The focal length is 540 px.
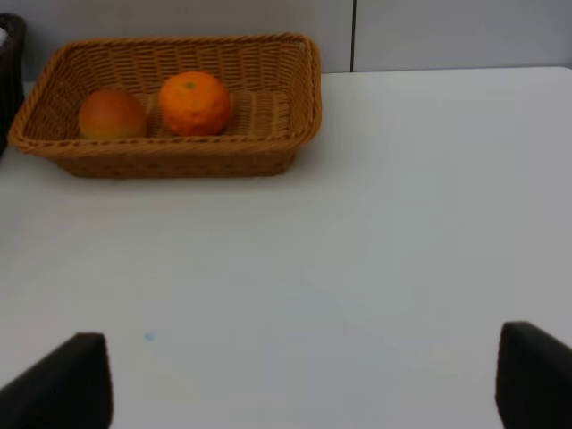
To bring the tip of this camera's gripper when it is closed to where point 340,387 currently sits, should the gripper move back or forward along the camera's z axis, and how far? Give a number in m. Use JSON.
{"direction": "forward", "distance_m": 0.279}

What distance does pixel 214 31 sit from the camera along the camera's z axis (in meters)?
0.66

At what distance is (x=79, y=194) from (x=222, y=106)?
0.560 ft

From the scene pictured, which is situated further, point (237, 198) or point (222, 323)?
point (237, 198)

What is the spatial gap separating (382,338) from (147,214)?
25.4cm

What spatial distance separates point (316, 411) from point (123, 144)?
0.29 m

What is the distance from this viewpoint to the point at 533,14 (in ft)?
2.08

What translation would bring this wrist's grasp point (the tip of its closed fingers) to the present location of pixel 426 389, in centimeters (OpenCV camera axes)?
(9.7, 9.5, 27.6)

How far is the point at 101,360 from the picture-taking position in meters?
0.12

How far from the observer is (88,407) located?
0.353 feet

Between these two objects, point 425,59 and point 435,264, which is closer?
point 435,264

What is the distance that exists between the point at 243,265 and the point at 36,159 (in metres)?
0.28

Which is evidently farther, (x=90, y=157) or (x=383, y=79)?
(x=383, y=79)

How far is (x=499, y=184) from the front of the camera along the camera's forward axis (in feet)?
1.77

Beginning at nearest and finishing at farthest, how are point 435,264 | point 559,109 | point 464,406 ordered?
1. point 464,406
2. point 435,264
3. point 559,109

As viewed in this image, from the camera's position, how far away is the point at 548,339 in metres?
0.11

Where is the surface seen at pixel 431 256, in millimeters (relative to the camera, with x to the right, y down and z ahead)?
(126, 36, 480)

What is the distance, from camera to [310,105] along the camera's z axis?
1.760 ft

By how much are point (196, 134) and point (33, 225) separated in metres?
0.18

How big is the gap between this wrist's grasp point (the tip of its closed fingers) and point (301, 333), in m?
0.32

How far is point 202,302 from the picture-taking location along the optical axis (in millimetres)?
456

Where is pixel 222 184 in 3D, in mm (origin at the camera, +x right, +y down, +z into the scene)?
(-68, -32, 556)

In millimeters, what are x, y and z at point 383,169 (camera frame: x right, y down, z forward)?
(98, -48, 561)

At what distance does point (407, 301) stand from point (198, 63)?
38.1 cm

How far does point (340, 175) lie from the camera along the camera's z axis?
557 mm

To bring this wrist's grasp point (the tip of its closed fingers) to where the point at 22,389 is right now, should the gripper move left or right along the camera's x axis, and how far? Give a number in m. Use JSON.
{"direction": "left", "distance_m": 0.047}

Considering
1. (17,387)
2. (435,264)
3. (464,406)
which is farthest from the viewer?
(435,264)
